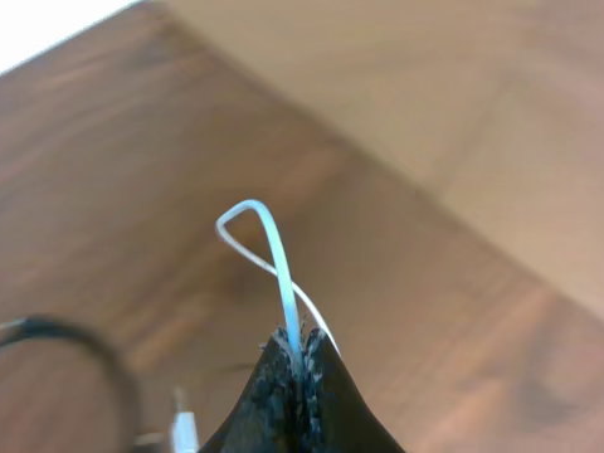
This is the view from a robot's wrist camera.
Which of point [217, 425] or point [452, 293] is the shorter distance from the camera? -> point [217, 425]
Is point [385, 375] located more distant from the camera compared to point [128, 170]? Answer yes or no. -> no
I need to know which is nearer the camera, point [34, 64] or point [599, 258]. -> point [599, 258]
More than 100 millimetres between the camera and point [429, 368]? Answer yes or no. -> yes
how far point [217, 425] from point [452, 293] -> 191 millimetres
